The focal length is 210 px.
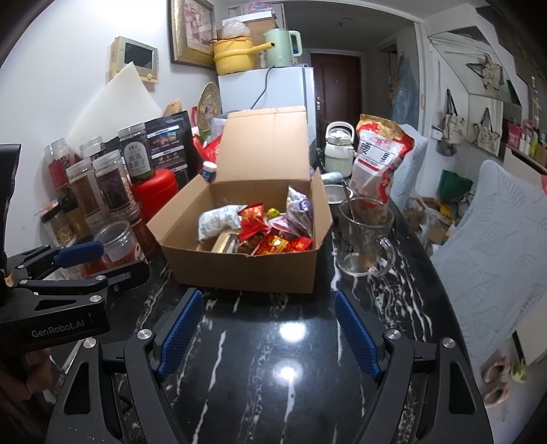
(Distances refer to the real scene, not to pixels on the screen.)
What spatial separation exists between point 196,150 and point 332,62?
12.227ft

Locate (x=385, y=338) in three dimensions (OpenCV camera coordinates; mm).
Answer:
(52, 47, 75)

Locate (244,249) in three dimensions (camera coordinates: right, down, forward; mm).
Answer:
(-43, 28, 356)

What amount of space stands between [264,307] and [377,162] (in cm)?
35.7

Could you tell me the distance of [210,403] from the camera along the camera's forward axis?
0.588ft

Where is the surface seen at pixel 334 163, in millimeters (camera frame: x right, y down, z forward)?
(215, -230, 643)

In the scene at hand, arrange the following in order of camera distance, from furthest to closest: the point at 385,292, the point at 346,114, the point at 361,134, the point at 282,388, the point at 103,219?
the point at 346,114 → the point at 361,134 → the point at 103,219 → the point at 385,292 → the point at 282,388

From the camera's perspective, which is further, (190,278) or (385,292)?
(190,278)

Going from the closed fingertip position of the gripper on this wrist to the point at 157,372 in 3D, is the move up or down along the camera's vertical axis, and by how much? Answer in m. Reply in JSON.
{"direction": "down", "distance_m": 0.018}

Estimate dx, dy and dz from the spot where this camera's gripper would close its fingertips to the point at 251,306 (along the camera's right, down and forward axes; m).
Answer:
(-0.028, 0.072, 0.170)

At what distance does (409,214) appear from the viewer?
1442mm

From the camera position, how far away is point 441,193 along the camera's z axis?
1.609 meters

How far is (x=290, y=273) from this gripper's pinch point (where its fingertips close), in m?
0.156

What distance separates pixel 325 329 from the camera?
256mm

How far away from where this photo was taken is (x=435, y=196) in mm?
1700

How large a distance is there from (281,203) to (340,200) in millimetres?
150

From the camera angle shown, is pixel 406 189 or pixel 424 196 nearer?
pixel 406 189

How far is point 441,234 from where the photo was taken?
1139 mm

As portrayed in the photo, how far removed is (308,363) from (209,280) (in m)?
0.194

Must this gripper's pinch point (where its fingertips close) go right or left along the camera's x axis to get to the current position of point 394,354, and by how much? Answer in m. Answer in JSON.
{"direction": "right", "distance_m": 0.050}

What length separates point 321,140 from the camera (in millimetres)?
1101

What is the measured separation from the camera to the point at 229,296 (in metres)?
0.316

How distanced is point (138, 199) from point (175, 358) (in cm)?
38.0

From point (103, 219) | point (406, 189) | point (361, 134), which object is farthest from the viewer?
point (406, 189)

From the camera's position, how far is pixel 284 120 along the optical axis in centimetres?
50.3

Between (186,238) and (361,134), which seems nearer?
(186,238)

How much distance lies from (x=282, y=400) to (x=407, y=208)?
175.6cm
